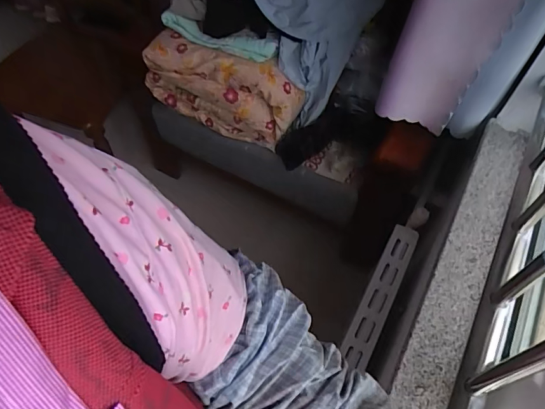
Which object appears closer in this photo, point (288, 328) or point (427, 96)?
point (288, 328)

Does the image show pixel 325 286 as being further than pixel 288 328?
Yes

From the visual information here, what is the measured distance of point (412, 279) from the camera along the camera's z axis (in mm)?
1040

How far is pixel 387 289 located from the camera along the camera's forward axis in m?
0.924

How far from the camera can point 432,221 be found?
1104mm

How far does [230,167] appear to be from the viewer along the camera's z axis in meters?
1.278

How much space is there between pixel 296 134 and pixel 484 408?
0.814 meters

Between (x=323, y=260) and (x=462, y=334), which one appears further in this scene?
(x=323, y=260)

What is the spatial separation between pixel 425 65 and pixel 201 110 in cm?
58.4

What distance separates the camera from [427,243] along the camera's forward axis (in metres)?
1.096

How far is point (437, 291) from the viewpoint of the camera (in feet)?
2.277

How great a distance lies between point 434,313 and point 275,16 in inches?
29.80

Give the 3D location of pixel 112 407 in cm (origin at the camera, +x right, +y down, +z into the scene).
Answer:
(-6.9, 8.8, 18.3)

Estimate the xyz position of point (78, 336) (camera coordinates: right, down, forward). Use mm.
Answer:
(-80, 54, 175)

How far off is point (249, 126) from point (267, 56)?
0.615ft

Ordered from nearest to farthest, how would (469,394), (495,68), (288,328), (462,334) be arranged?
(288,328), (469,394), (462,334), (495,68)

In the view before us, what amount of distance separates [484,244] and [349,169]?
1.485ft

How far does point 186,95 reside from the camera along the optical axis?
1135mm

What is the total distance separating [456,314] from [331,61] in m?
0.658

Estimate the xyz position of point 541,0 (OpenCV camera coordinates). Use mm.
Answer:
(427, -323, 674)

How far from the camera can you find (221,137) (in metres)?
1.195

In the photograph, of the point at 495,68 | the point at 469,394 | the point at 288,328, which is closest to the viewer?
the point at 288,328

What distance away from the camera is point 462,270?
71.6cm
